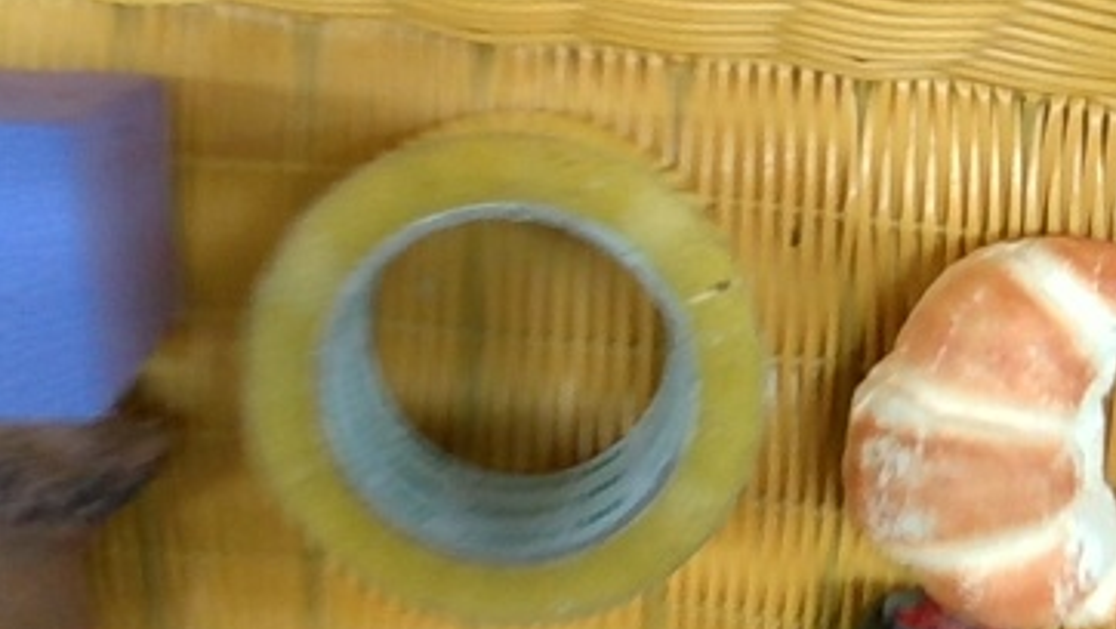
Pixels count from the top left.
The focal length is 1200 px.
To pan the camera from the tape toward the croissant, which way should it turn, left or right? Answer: Right.
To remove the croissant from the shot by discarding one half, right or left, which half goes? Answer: Right.
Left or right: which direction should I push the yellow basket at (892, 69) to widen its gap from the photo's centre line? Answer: Right.
